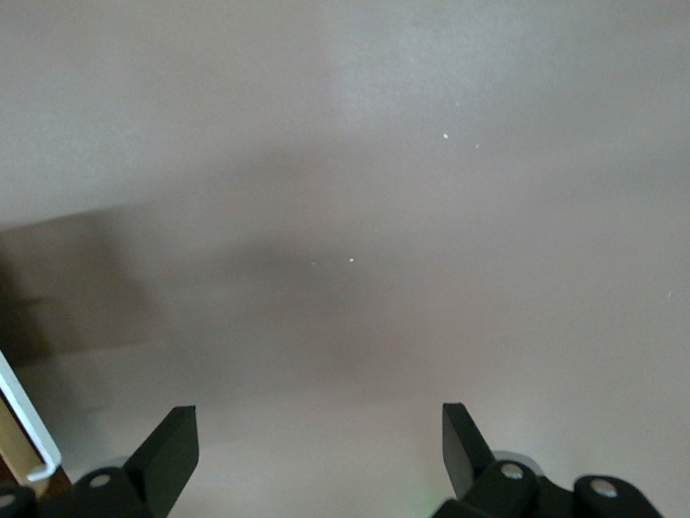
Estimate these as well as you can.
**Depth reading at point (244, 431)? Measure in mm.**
about 578 millimeters

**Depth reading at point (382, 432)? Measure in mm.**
about 577 millimeters

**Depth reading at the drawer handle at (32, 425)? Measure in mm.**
about 397 millimeters

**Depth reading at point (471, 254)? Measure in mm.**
about 487 millimeters

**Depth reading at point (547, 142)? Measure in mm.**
about 443 millimeters

